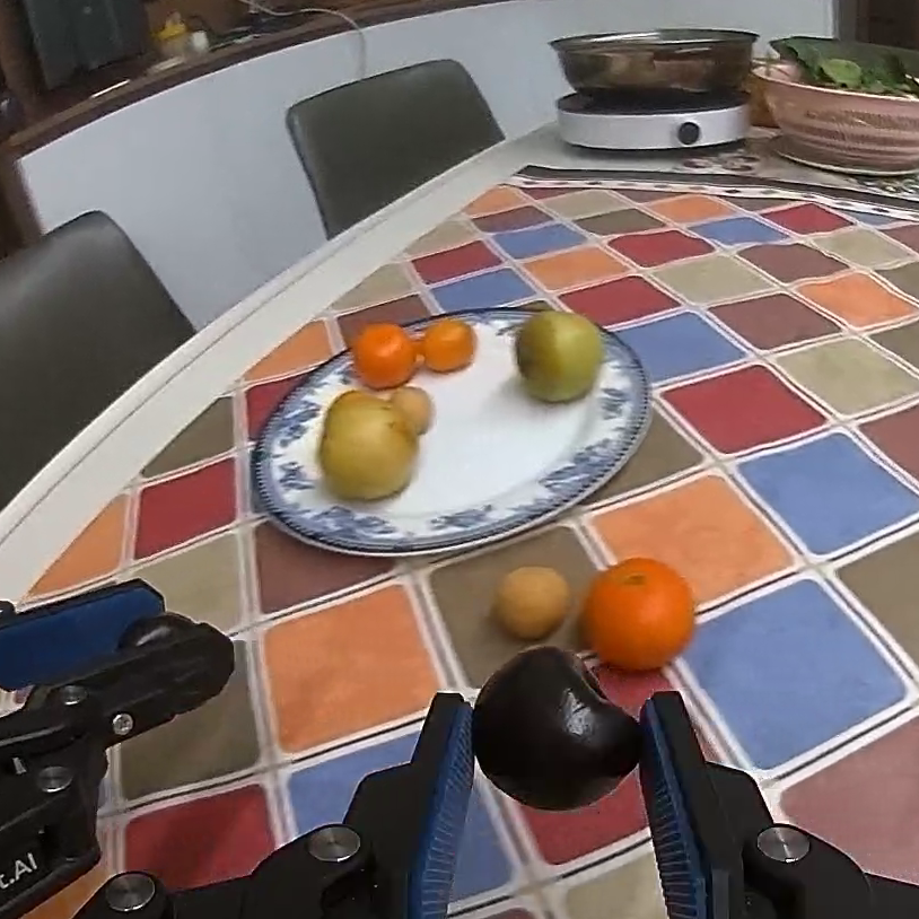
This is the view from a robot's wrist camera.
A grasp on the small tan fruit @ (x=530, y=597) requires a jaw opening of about 0.028 meters.
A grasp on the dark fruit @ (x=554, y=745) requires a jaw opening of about 0.027 meters.
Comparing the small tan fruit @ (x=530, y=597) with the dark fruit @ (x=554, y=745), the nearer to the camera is the dark fruit.
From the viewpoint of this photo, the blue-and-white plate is 0.342 meters away.
